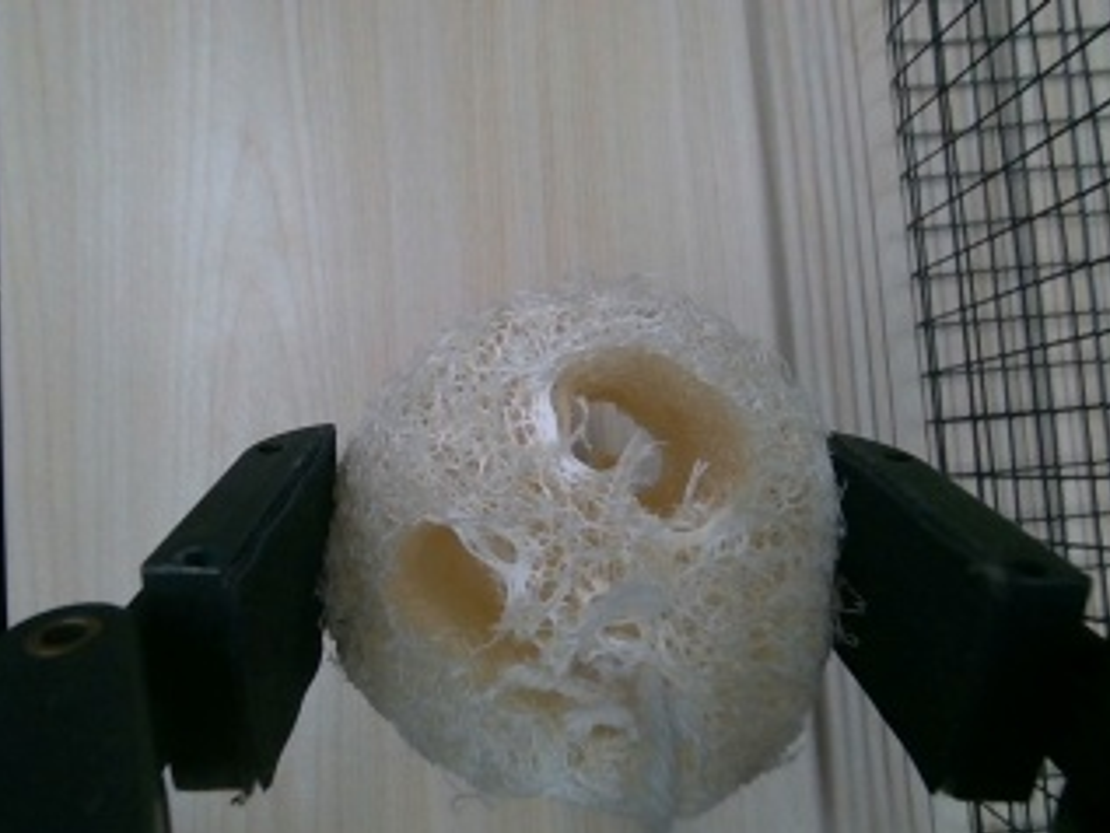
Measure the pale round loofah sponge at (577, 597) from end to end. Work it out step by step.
Physical span ≈ 5.5 cm
Endpoints: (548, 791), (626, 286)
Span in the image = √((626 - 548)² + (791 - 286)²) = 511 px
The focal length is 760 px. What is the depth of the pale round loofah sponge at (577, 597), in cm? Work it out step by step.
Depth = focal length × physical span / span in the image = 760 × 5.5 / 511 = 8.2 cm
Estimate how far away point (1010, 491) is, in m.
0.199
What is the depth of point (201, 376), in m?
0.204
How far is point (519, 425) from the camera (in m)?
0.081
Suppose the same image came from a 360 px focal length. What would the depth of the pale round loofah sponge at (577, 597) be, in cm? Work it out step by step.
Depth = focal length × physical span / span in the image = 360 × 5.5 / 511 = 3.9 cm
